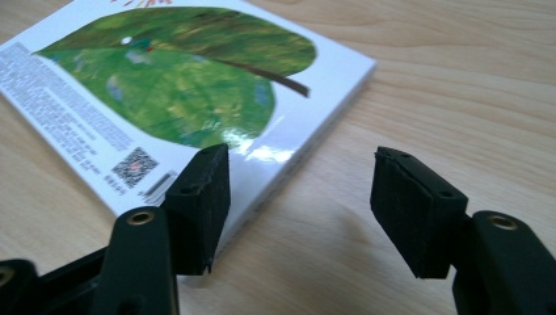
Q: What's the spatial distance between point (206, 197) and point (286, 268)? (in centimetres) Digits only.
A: 5.5
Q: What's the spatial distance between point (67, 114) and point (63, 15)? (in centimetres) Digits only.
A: 9.7
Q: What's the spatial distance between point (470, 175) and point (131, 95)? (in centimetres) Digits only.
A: 16.7
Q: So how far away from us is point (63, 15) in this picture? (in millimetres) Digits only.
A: 190
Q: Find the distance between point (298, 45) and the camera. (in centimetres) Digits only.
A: 15.9
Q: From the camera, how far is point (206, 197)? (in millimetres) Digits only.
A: 72
